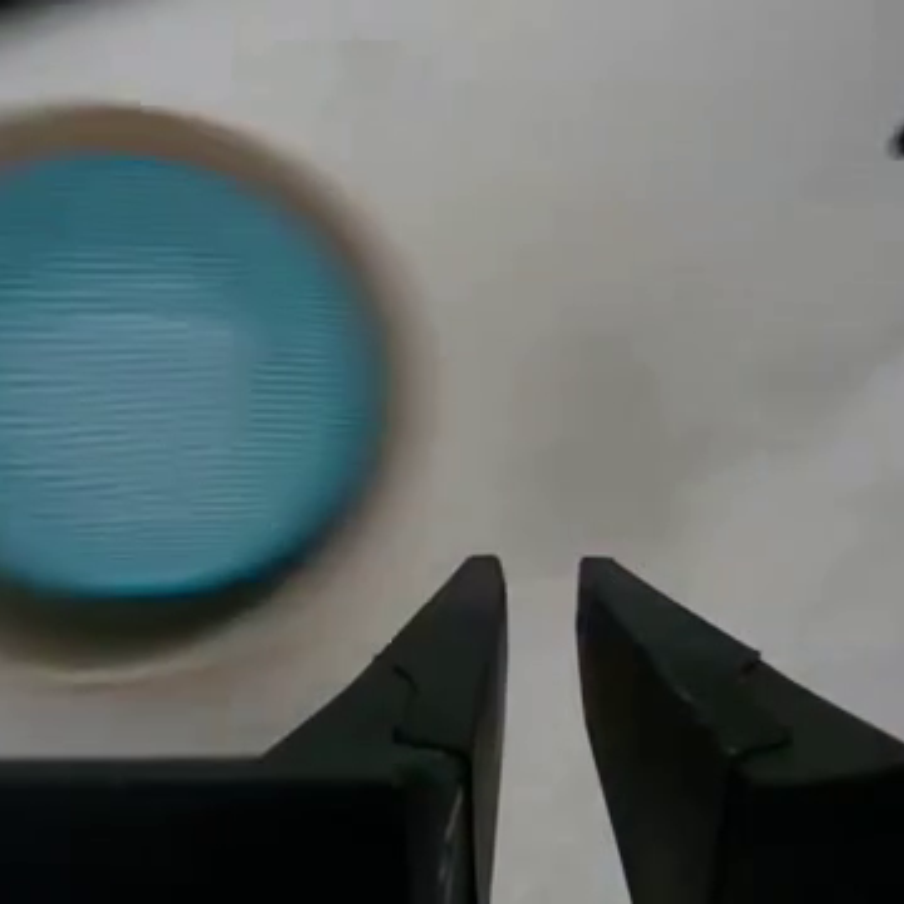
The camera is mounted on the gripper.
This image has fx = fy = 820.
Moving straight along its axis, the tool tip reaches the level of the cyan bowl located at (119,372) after 139 mm.
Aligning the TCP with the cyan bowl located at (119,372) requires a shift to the left.
